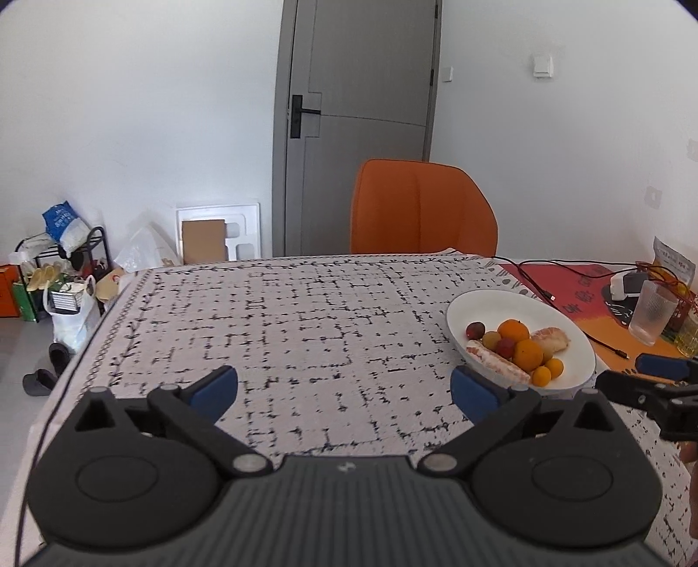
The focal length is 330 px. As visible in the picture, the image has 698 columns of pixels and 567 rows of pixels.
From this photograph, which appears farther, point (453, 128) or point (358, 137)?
point (358, 137)

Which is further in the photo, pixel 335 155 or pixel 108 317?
pixel 335 155

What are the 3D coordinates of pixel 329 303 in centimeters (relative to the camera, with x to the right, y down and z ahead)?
(-2.4, 1.7, 44.7)

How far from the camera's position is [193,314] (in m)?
0.398

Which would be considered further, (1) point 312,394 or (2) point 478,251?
(2) point 478,251

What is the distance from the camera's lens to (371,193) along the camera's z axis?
0.797 m

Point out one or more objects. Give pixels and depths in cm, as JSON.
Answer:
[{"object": "tablecloth", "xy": [284, 323], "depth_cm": 39.7}]

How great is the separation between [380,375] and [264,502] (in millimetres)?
296

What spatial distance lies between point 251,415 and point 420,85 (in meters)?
1.881

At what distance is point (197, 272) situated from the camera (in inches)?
19.89

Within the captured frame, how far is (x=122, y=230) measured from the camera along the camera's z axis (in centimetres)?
151.4

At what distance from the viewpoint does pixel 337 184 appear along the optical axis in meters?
1.722

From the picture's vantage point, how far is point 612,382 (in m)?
0.149

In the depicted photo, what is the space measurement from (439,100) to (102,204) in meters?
2.005

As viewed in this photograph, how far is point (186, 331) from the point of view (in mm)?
365

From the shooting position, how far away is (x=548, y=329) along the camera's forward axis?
37.4 cm

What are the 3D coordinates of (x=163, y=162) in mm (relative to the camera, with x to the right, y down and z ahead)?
(-969, -682, 1425)

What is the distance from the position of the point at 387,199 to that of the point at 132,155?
1.440 m
